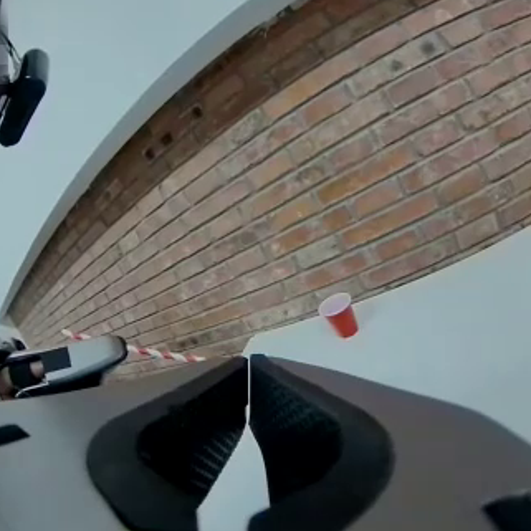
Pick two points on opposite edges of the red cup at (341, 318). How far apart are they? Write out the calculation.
Actual size ≈ 9.7 cm
Edge pixels: (330, 296), (350, 336)
Apparent size = √((350 − 330)² + (336 − 296)²) = 45 px
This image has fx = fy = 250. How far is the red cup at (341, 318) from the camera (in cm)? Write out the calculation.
Distance from the camera = focal length × actual size ÷ apparent size = 250 × 9.7 ÷ 45 = 53.9 cm
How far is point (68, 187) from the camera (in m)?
0.687
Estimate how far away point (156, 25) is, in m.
0.448
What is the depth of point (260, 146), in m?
0.595
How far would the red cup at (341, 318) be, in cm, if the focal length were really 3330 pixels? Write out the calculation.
Distance from the camera = focal length × actual size ÷ apparent size = 3330 × 9.7 ÷ 45 = 717.8 cm
